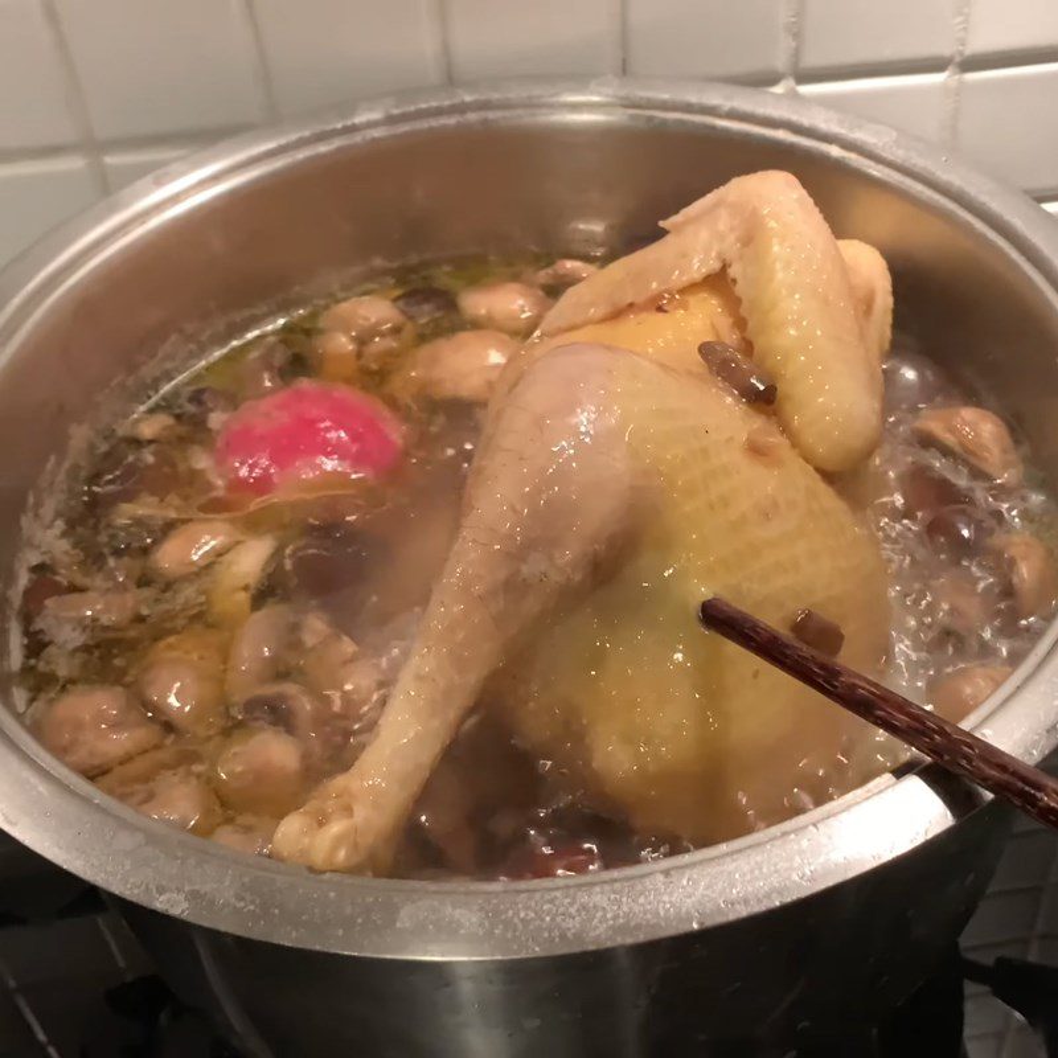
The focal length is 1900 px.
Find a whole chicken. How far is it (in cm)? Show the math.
Position in the image: (650, 538)
Opposite edges: (380, 872), (824, 226)
Apparent size = √((824 - 380)² + (872 - 226)²) = 784 px
Actual size ≈ 18.6 cm
Distance = focal length · actual size / apparent size = 1900 · 18.6 / 784 = 45.1 cm
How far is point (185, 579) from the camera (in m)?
0.53
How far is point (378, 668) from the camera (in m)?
0.50
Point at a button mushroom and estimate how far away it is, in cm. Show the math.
Position in the image: (95, 729)
Opposite edges: (33, 726), (164, 733)
Apparent size = √((164 - 33)² + (733 - 726)²) = 131 px
Actual size ≈ 3.3 cm
Distance = focal length · actual size / apparent size = 1900 · 3.3 / 131 = 47.9 cm
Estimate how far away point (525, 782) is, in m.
0.47
